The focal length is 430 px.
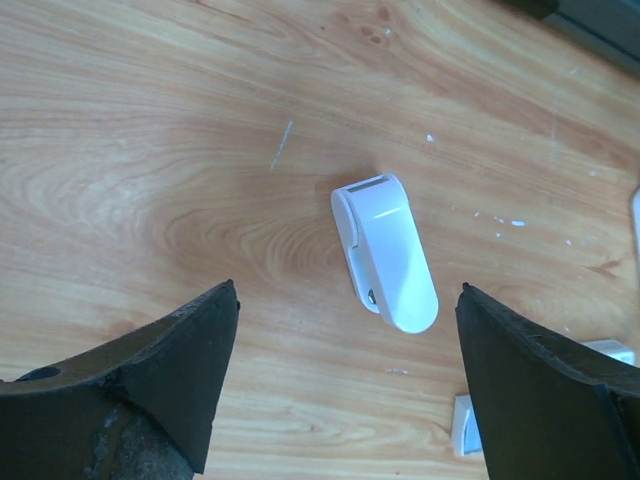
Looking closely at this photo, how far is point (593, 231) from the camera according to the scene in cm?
23.9

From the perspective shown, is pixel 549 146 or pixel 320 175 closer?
pixel 320 175

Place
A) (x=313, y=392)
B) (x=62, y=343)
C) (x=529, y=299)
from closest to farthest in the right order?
1. (x=62, y=343)
2. (x=313, y=392)
3. (x=529, y=299)

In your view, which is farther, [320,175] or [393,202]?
[320,175]

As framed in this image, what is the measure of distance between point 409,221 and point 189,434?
0.110 meters

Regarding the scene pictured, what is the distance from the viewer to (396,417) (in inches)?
9.09

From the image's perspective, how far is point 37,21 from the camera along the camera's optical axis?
0.160 m

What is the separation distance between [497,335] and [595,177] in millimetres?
178

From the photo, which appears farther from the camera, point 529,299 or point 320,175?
point 529,299

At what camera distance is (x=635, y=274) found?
9.97 inches

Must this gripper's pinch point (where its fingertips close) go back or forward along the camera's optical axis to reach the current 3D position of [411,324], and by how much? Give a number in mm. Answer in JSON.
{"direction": "forward", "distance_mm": 27}

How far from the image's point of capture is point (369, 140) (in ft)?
0.647

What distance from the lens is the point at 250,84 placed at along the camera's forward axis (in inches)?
7.12

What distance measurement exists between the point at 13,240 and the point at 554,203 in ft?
0.830

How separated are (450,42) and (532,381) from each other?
0.166m

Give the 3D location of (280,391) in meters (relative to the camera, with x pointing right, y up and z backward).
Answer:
(-0.019, -0.074, -0.211)

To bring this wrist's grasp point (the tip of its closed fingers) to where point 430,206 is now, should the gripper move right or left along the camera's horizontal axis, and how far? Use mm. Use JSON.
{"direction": "right", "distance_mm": 45}

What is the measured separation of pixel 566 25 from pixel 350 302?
0.543 feet

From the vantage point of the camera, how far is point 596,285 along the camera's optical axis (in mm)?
247

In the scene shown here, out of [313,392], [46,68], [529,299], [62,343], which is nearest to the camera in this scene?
[46,68]

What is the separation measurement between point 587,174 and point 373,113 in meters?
0.131

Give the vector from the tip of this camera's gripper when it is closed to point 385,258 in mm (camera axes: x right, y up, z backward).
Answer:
(17, 11, -23)

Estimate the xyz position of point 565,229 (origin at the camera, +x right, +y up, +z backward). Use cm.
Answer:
(13.9, 0.6, -23.4)

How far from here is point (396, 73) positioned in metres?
0.194

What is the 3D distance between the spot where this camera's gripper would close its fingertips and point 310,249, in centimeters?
5.6

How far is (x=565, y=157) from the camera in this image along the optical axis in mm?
224

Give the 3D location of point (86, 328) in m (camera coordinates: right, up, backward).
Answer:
(-0.096, -0.037, -0.185)
